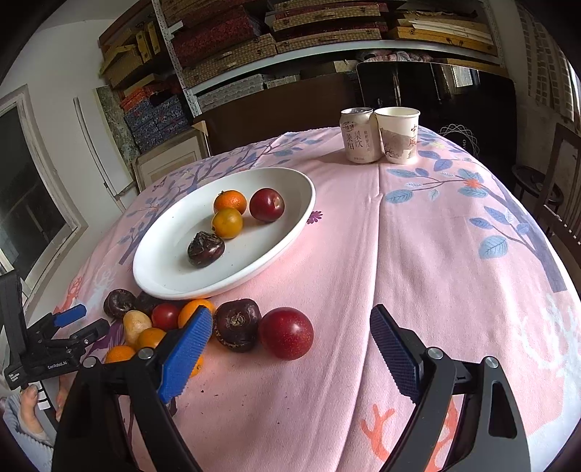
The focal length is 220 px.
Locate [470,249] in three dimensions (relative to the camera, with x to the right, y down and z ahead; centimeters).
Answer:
(16.6, 0.2, 16.1)

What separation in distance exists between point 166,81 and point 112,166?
78.1 centimetres

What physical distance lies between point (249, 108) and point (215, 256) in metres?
1.082

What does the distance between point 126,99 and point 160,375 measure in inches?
72.53

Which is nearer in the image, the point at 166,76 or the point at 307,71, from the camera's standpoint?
the point at 307,71

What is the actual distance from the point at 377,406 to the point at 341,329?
0.216 feet

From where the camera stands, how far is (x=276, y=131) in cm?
106.8

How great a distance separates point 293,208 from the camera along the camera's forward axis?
274 mm

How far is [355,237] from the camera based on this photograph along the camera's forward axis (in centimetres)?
22.4

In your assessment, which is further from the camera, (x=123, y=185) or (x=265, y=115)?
(x=123, y=185)

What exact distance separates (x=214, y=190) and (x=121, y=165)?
1407 millimetres

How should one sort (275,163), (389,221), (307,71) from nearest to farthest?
(389,221)
(275,163)
(307,71)

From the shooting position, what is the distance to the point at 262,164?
17.52 inches

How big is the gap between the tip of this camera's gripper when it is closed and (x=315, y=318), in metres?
0.052

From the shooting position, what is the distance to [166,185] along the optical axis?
0.564 m

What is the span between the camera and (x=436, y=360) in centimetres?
6.1

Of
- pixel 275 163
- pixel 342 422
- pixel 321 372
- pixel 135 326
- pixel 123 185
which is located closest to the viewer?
pixel 342 422

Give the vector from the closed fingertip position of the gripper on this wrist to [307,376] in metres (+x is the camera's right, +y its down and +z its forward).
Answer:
(0.010, 0.054, 0.009)

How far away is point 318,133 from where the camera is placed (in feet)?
1.694

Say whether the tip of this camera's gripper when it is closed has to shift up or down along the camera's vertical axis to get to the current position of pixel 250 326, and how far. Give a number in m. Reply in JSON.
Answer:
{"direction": "down", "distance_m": 0.025}

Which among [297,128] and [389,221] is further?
[297,128]

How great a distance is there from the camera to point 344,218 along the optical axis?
0.827ft

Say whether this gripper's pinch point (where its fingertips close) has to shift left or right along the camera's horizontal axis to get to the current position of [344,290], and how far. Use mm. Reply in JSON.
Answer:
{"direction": "right", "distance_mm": 43}

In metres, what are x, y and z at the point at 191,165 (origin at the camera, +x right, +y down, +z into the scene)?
(-0.317, -0.262, 0.624)

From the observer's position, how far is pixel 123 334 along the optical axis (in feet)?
0.679

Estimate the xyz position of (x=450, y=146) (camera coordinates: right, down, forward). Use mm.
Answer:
(297, -189, 310)

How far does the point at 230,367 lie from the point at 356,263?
14.3cm
